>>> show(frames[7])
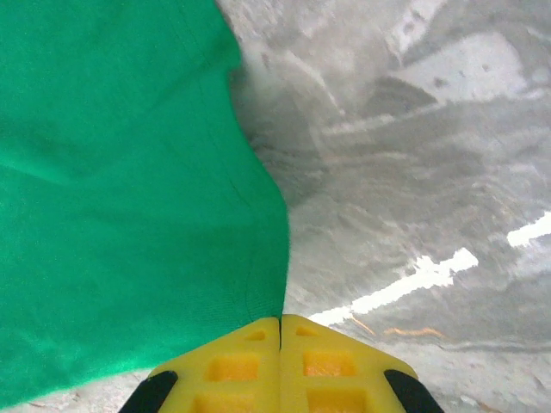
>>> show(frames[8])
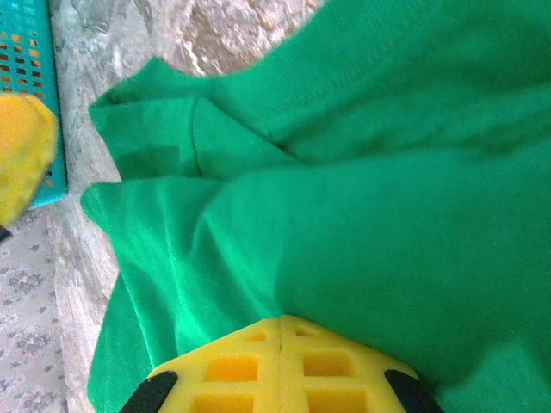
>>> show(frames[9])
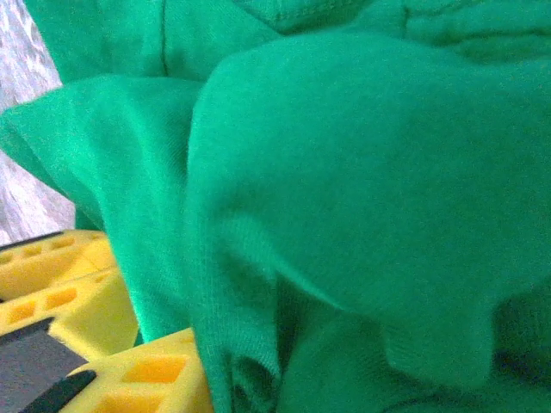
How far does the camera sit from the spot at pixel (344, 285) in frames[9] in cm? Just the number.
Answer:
6.2
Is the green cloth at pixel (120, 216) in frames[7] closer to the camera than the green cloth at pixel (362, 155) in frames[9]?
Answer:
no
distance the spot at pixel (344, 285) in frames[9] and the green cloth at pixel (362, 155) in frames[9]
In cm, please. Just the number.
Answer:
2.4
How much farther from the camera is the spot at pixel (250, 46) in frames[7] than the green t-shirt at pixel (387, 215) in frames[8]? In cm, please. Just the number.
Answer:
5.1
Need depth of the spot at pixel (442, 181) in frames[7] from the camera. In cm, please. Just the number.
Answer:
11.6
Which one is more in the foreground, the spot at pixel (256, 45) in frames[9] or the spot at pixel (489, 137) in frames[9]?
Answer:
spot at pixel (489, 137) in frames[9]
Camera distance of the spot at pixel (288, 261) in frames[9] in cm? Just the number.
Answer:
6.5
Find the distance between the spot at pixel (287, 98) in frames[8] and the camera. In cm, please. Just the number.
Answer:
11.2
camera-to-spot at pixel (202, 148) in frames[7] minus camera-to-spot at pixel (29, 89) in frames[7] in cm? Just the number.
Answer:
-2.3
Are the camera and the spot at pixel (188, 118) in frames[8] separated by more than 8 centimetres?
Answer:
yes
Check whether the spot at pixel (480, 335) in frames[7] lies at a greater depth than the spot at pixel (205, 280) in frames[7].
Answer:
no
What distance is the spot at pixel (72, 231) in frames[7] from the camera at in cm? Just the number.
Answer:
18.4
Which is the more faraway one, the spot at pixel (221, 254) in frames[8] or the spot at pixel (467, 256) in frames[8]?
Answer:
spot at pixel (221, 254) in frames[8]
